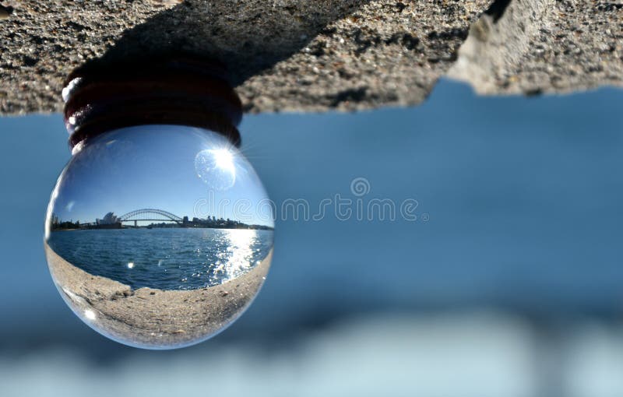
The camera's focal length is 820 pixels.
Q: Would a 20cm slot accommodate the crystal ball @ (158, 234) widthwise?
A: Yes.
